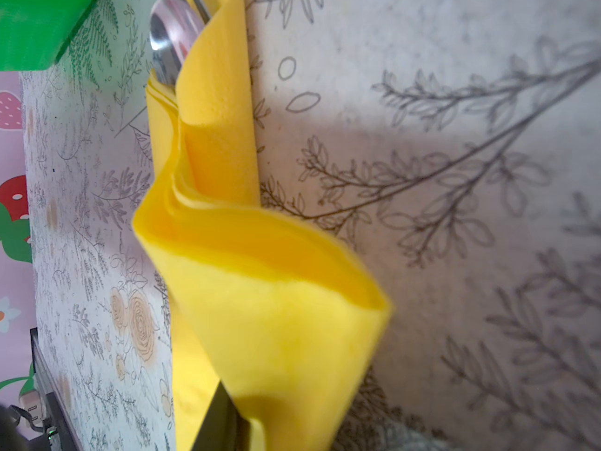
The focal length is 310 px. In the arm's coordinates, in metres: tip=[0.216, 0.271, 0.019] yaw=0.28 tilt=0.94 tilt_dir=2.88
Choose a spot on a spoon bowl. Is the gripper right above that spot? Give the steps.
Spoon bowl: pixel (172, 34)
Going straight down, the gripper lands at: (272, 382)
Gap right in the image ≈ -0.018 m
Gap up in the image ≈ 0.101 m
Image right, in the arm's axes = (cos(yaw), sin(yaw)) = (cos(0.28), sin(0.28)) = (0.961, 0.276)
Image up, in the arm's axes = (-sin(yaw), cos(yaw)) = (-0.276, 0.961)
Move = gap right × image right + gap up × image up = -0.018 × (0.961, 0.276) + 0.101 × (-0.276, 0.961) = (-0.045, 0.092) m
New position = tip + move = (0.216, 0.271) + (-0.045, 0.092) = (0.171, 0.363) m
Distance to move = √((-0.045)² + 0.092²) = 0.102 m
Lined up (within 0.02 m)? 0.102 ≥ 0.02, so no
